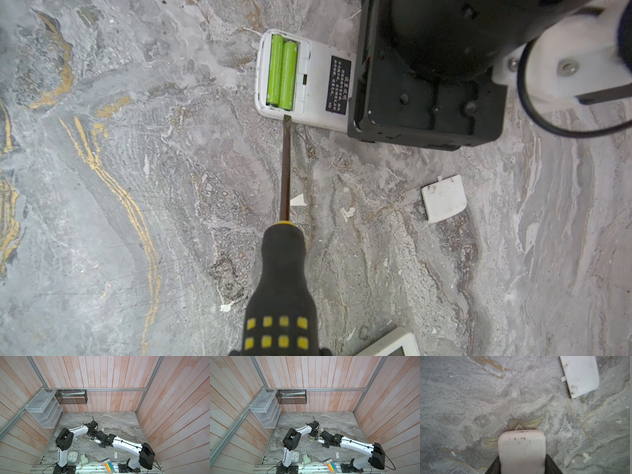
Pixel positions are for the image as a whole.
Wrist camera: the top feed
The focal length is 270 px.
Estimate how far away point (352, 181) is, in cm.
23.1
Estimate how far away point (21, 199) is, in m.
0.162
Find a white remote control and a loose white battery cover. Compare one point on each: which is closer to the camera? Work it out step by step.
White remote control: at (321, 80), depth ≈ 19.9 cm
Loose white battery cover: at (444, 197), depth ≈ 25.7 cm
Depths: 19.9 < 25.7
Closer to the camera: white remote control
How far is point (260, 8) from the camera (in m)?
0.197
